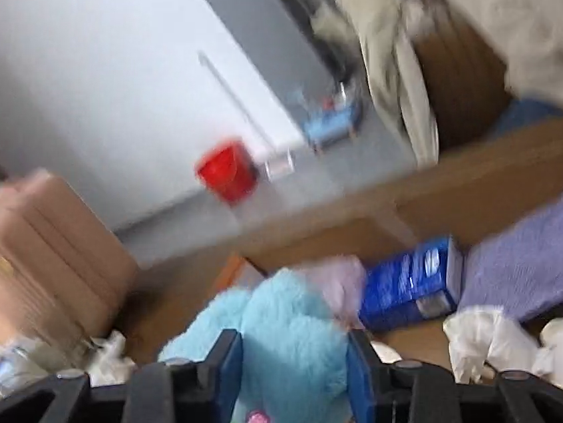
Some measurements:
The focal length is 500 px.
(1) The pink suitcase @ (38, 272) is the goal; which way does the blue packet move relative to the camera: farther or closer?
Solution: Farther
(2) To place the blue packet at the pink suitcase @ (38, 272), which direction across the image would it travel, left or right?
Solution: Left
(3) Imagine someone sliding the purple knit over to the blue packet. Right or left, in the image?
Solution: Left
(4) Would you say the pink suitcase @ (38, 272) is closer to the viewer than the purple knit, or farther from the viewer?
Solution: Farther
